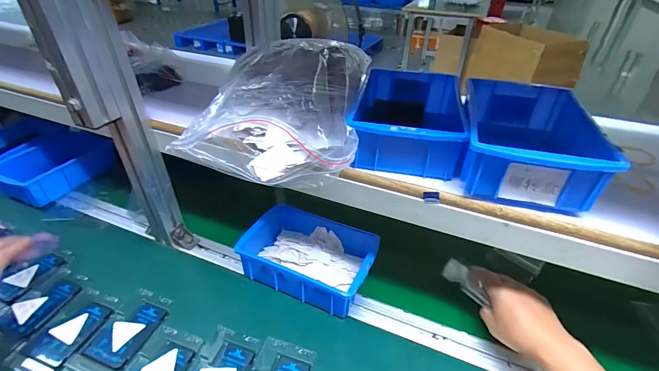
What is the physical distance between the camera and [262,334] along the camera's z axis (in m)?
0.477

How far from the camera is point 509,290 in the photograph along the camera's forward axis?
0.440 meters

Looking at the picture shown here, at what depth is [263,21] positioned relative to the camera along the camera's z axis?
68.6cm

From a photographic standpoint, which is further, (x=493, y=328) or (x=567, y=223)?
(x=493, y=328)

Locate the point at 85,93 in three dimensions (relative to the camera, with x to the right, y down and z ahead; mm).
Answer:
(-286, -107, 401)

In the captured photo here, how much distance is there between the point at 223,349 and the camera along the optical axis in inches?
18.15

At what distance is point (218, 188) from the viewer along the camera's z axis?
70.4 centimetres

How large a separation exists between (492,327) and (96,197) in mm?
742

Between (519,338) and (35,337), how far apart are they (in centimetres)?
62.9

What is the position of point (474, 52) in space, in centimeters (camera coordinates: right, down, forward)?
(103.5, -95.0, 244.4)

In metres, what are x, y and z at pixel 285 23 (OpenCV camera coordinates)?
(-0.139, -0.517, 1.094)

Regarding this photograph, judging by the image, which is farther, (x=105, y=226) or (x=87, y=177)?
(x=87, y=177)

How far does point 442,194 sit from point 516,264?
29.1 cm

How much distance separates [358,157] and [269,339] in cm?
27.9

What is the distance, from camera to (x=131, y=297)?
522 millimetres

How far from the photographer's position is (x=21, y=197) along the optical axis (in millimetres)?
641

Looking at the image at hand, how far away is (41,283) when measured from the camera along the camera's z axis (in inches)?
21.07

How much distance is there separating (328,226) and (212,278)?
0.211 metres

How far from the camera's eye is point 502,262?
585mm

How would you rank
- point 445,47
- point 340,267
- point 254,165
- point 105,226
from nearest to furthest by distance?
point 254,165 → point 340,267 → point 105,226 → point 445,47

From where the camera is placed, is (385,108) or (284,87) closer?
(284,87)

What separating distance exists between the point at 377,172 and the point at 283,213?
26.0cm

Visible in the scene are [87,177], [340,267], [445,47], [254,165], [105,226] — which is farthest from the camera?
[445,47]
